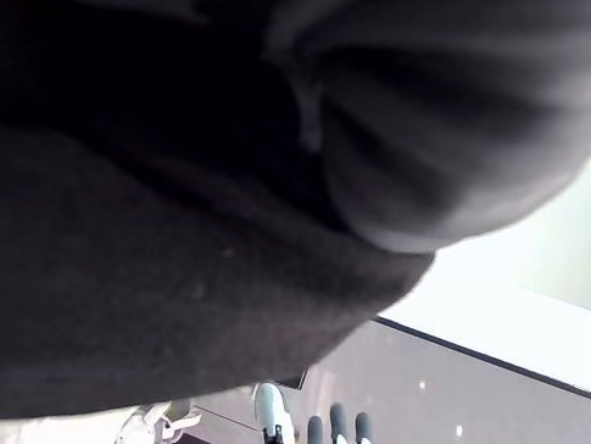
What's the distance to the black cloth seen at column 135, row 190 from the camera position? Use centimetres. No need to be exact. 6 cm.
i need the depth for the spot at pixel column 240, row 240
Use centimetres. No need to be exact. 6 cm.
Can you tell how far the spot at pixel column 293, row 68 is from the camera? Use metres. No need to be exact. 0.06 m.
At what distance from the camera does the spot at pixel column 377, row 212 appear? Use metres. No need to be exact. 0.07 m.
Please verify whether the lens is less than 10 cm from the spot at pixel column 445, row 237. Yes.
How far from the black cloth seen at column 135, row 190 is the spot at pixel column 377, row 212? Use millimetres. 41 mm.
